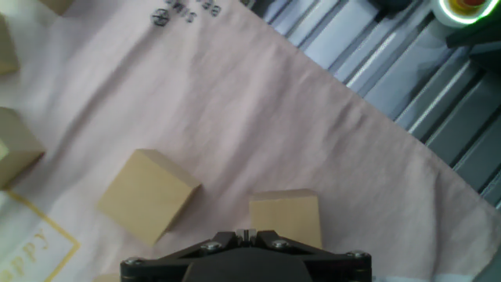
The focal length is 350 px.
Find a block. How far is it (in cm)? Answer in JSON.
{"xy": [150, 191], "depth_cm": 30.0}
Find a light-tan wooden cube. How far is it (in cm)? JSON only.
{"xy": [21, 149], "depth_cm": 32.0}
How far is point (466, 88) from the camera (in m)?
0.371
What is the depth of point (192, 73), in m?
0.365
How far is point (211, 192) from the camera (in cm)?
35.9
